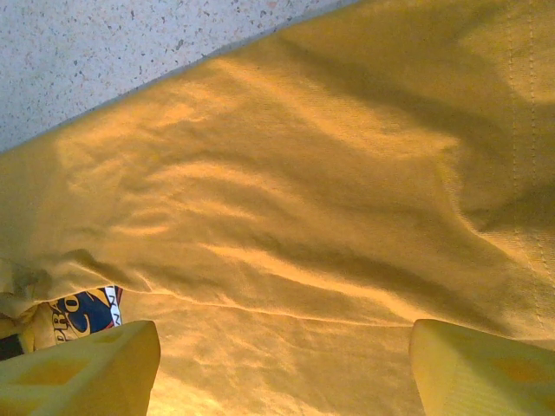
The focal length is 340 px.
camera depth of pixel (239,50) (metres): 0.19
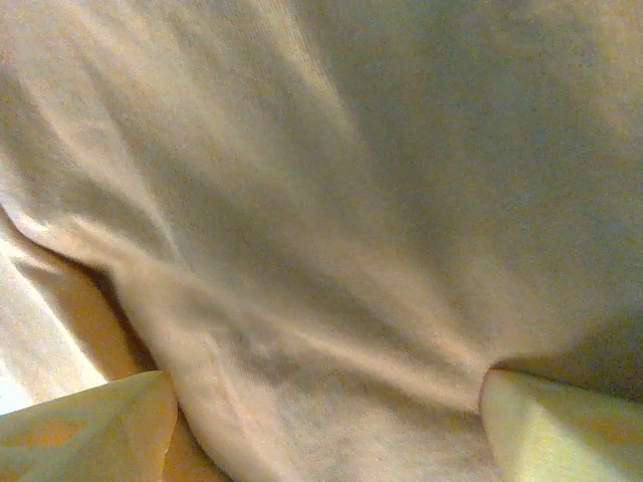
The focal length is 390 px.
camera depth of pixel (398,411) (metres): 0.10
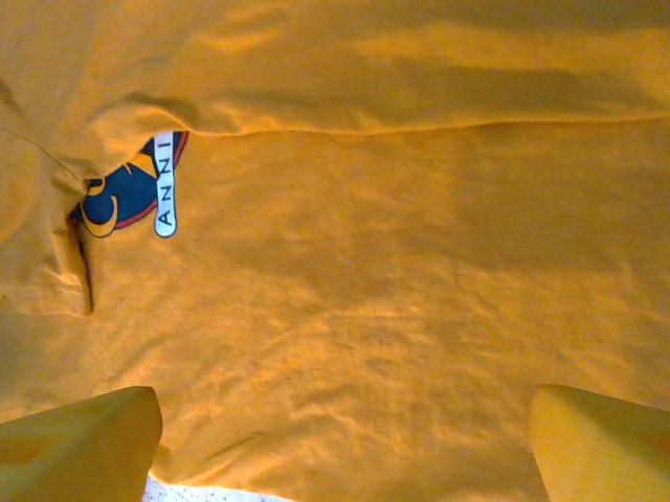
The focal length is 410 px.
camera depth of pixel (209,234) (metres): 0.23
